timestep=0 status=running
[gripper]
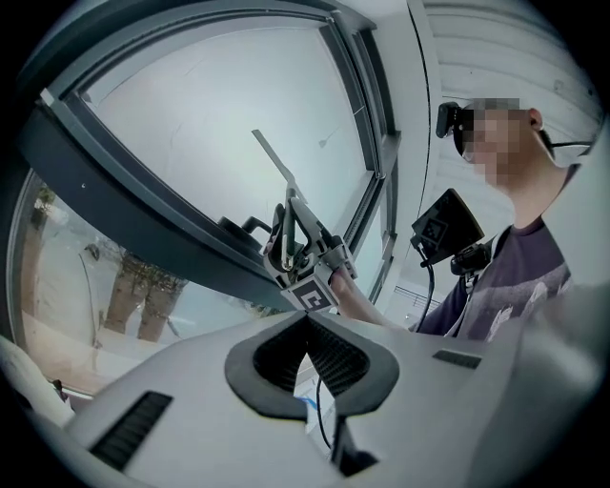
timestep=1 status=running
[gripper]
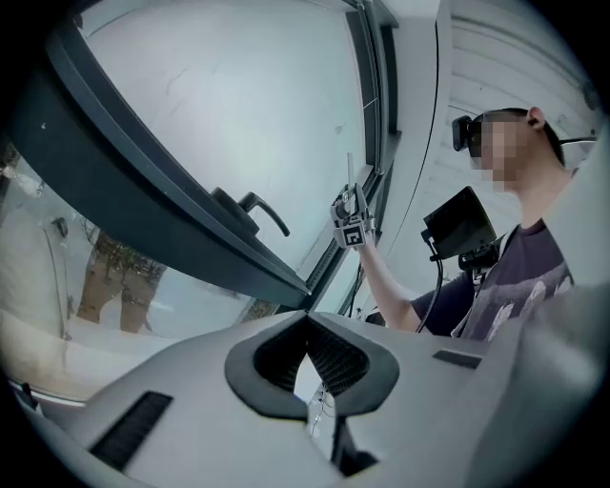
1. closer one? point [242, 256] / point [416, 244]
Point [242, 256] is in front.
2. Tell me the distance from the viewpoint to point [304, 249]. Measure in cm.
Depth: 55.9cm.
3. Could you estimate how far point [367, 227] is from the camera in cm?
Estimated at 36.8cm.
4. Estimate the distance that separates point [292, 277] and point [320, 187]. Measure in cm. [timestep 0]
39.8cm or so.
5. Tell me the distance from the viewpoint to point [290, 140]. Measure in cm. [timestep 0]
Roughly 34.8cm.
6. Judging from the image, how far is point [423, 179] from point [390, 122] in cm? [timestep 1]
It comes to 74.0cm.
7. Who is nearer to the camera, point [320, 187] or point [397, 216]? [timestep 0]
I'd say point [320, 187].
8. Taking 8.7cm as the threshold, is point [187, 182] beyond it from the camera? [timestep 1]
Yes.
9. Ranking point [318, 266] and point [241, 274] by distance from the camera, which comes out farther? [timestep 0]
Point [241, 274].
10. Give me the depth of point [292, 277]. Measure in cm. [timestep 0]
21.1cm.
